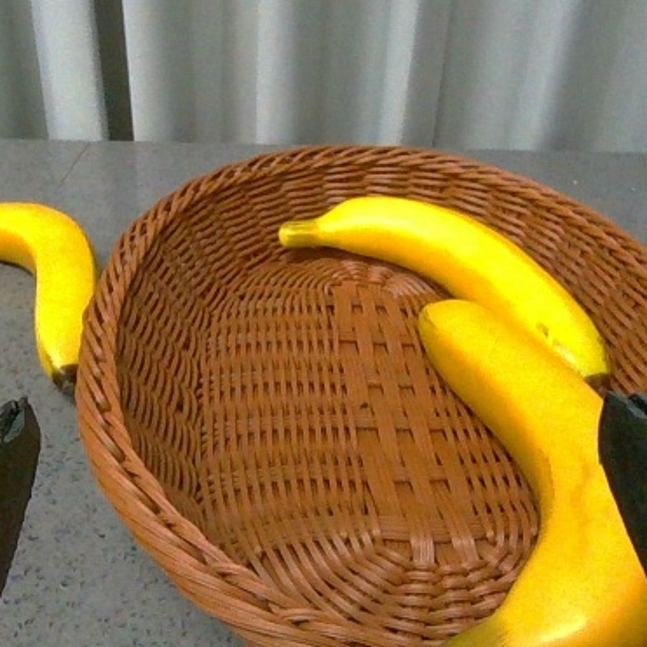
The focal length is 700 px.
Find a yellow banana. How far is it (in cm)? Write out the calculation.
Position in the image: (443, 245)
Edge pixels: (329, 210), (593, 325)
Size in the image = √((593 - 329)² + (325 - 210)²) = 288 px
True size ≈ 15.7 cm
Distance from the camera = focal length · true size / size in the image = 700 · 15.7 / 288 = 38.2 cm
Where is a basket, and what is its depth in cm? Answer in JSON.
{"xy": [278, 442], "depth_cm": 29.8}
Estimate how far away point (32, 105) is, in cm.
67.7
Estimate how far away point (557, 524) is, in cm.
21.7
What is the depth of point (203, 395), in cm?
32.1
